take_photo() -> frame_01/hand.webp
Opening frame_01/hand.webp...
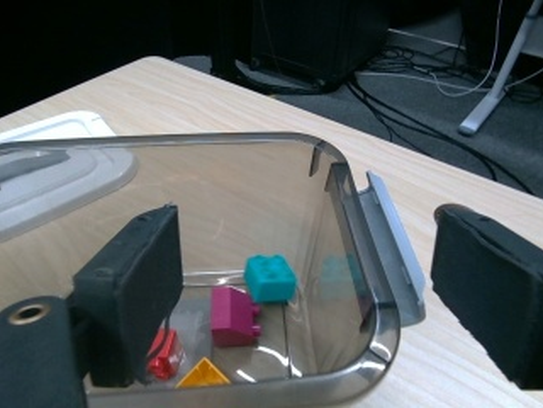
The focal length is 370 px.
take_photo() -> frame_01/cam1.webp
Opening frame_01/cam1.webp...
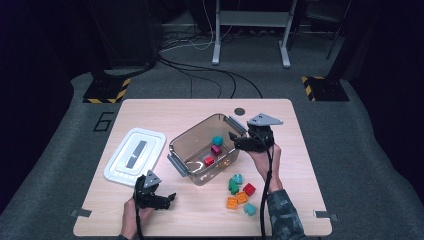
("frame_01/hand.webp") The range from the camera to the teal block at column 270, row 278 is 28.2 cm.
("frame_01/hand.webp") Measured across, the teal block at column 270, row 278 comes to 4.0 cm.
